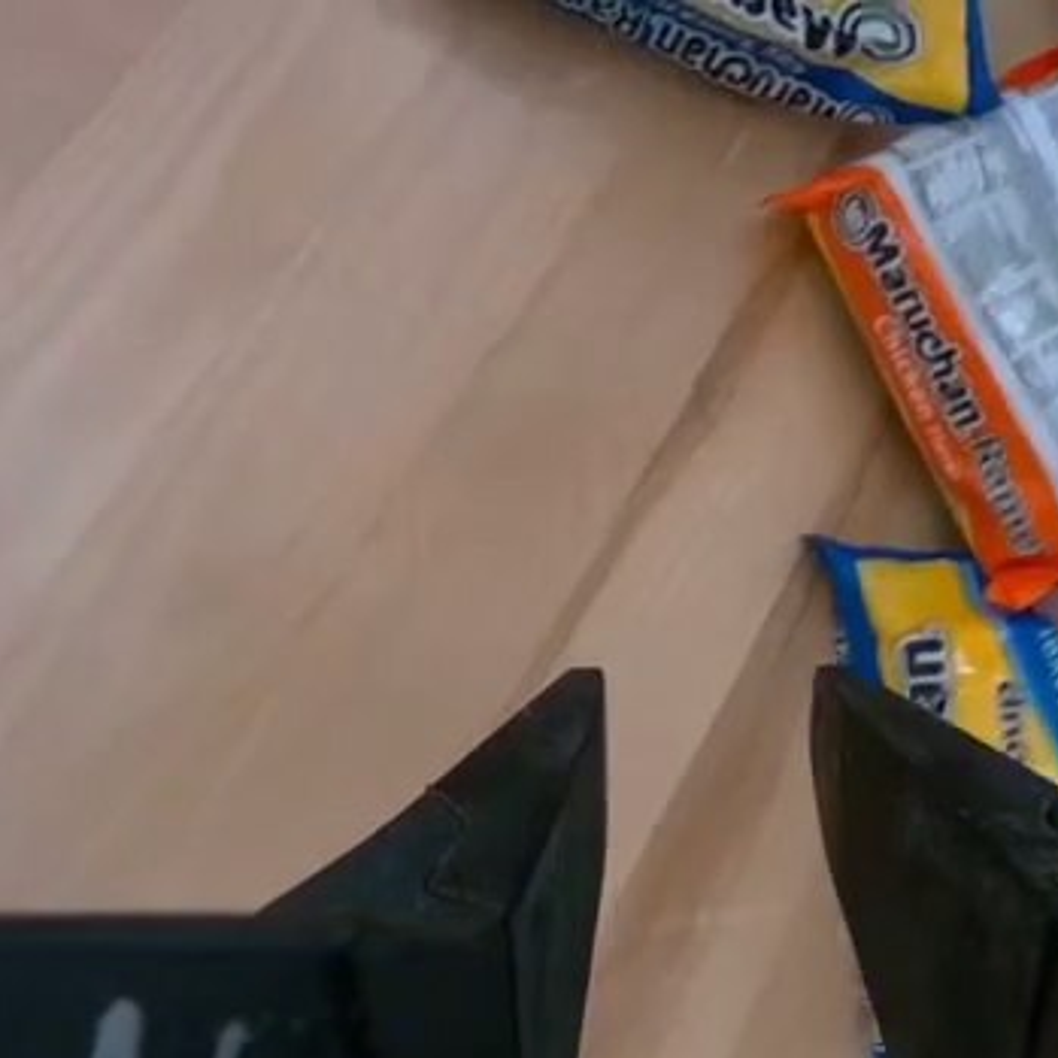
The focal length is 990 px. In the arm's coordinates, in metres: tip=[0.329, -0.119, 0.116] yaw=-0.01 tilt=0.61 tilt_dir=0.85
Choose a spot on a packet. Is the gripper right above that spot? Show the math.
Packet: pixel (1004, 247)
Going straight down, the gripper lands at: (451, 689)
Offset right in the image ≈ 0.128 m
Offset up in the image ≈ 0.109 m
Image right, in the arm's axes = (cos(yaw), sin(yaw)) = (cos(-0.01), sin(-0.01)) = (1.000, -0.010)
Image up, in the arm's axes = (-sin(yaw), cos(yaw)) = (0.010, 1.000)
Move = offset right × image right + offset up × image up = 0.128 × (1.000, -0.010) + 0.109 × (0.010, 1.000) = (0.129, 0.108) m
Goal = tip + move = (0.329, -0.119) + (0.129, 0.108) = (0.458, -0.011) m
Distance to move = √(0.129² + 0.108²) = 0.168 m
Lined up (within 0.02 m)? 0.168 ≥ 0.02, so no
